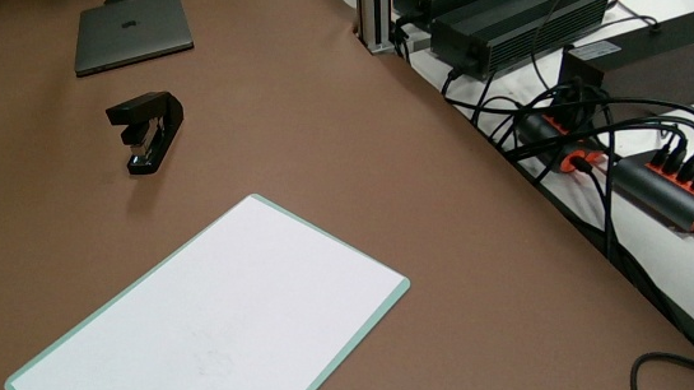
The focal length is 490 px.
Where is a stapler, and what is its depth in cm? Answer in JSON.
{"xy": [152, 116], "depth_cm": 63.0}
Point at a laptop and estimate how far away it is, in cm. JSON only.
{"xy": [138, 28], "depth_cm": 94.9}
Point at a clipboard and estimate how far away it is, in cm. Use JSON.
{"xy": [217, 346], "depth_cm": 43.3}
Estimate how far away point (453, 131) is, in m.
0.613
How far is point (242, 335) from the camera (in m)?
0.437
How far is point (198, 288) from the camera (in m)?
0.483
